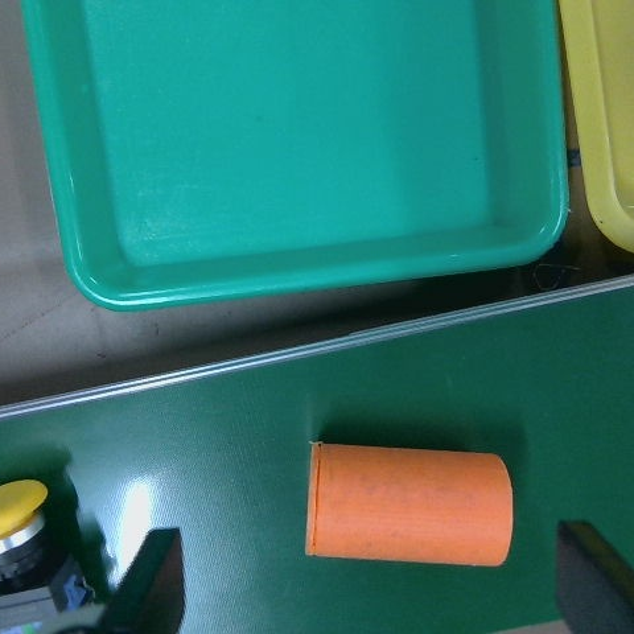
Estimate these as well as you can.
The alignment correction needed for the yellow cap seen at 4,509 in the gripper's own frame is 14.5 centimeters left and 3.1 centimeters down.
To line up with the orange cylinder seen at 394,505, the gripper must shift right.
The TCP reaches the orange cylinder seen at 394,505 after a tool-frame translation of 1.8 centimeters right, 2.6 centimeters down and 8.8 centimeters forward.
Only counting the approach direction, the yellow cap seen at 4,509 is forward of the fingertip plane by 9.5 centimeters.
